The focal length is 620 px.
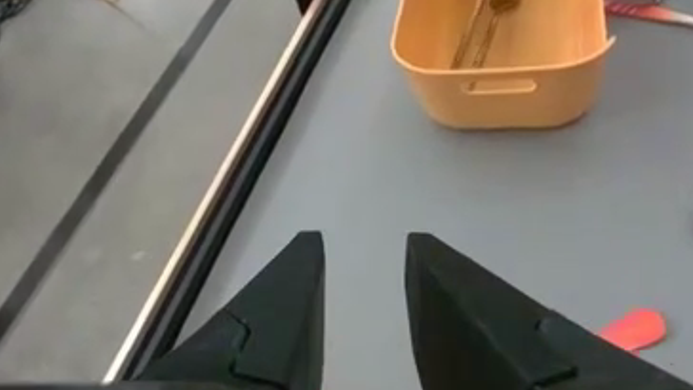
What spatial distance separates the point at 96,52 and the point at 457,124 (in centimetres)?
196.6

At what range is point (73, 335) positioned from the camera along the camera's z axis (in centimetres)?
148.2

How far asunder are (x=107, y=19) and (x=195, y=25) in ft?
1.363

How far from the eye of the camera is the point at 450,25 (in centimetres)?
52.2

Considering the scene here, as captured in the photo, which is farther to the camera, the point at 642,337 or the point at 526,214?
the point at 526,214

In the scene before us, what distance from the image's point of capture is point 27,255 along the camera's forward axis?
166.5 centimetres

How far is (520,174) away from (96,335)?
130.4 centimetres

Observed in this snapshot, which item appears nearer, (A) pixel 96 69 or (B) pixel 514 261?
(B) pixel 514 261

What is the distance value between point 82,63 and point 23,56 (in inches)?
12.63

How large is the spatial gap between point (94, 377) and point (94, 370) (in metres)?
0.018

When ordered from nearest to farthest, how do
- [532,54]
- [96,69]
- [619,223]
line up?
1. [619,223]
2. [532,54]
3. [96,69]

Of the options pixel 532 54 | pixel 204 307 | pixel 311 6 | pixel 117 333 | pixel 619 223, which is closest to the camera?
pixel 619 223

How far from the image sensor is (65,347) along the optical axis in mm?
1470

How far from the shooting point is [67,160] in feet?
6.015

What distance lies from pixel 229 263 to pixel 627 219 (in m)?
0.271

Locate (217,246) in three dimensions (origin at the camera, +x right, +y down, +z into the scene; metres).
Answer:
(-0.097, 0.038, 0.463)

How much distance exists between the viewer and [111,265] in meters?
1.565

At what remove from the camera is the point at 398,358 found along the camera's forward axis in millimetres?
387

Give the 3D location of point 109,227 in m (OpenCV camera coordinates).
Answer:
(-0.640, 0.087, 1.635)

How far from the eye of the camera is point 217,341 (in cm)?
6.7

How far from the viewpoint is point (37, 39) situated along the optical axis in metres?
2.260

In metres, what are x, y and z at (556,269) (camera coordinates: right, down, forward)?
(0.129, 0.045, 0.392)

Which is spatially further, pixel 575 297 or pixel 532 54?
pixel 532 54
